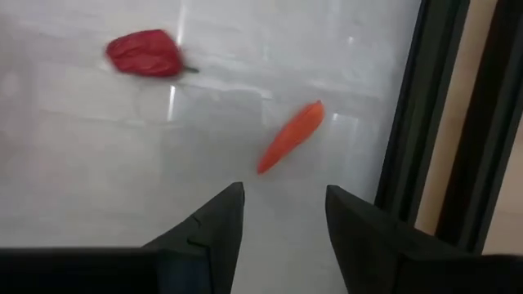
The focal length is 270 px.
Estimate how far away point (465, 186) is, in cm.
17.1
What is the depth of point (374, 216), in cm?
7.6
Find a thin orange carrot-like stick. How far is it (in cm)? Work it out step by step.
Location: (290, 137)
Opposite edges: (256, 170), (323, 104)
Size in the image = sqrt((323 - 256)^2 + (170 - 104)^2) = 94 px
Actual size ≈ 5.9 cm
Depth = focal length * actual size / size in the image = 270 * 5.9 / 94 = 16.9 cm
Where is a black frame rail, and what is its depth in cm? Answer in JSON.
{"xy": [417, 114], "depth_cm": 16.5}
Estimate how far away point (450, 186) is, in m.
0.17
